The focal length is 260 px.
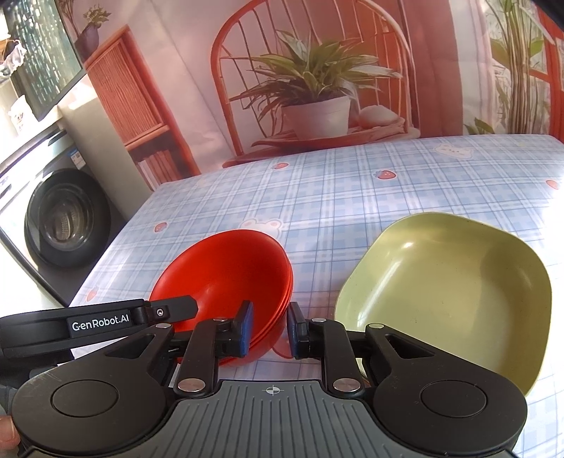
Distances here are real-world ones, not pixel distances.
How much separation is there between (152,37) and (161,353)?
2.163 feet

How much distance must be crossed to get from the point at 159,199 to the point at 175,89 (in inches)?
10.69

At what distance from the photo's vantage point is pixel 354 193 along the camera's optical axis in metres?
0.33

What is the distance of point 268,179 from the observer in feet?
1.40

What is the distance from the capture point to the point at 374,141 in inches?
20.90

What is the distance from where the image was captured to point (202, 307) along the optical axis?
0.20 meters

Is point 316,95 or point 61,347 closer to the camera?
point 61,347

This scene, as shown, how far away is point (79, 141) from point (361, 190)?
4.982 feet

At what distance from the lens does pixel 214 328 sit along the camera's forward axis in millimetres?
89

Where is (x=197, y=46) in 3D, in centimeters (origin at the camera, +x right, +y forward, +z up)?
(-15.8, 43.5, 43.1)

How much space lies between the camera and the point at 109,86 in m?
0.52

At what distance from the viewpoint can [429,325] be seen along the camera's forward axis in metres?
0.17

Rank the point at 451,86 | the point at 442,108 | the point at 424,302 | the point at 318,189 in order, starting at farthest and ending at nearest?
1. the point at 442,108
2. the point at 451,86
3. the point at 318,189
4. the point at 424,302

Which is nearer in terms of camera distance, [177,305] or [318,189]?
[177,305]

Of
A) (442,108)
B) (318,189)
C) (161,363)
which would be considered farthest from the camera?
(442,108)

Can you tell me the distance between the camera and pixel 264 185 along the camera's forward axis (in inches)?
16.33

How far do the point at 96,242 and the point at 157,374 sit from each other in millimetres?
1436

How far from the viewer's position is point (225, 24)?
39.1cm

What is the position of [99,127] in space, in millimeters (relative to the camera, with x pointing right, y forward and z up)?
(-895, 1069, 622)

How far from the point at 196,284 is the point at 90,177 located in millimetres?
1383

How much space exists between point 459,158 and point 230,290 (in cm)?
37.9

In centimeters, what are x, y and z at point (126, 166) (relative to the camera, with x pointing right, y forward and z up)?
(-77.0, 122.7, 42.8)

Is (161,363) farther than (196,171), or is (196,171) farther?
(196,171)
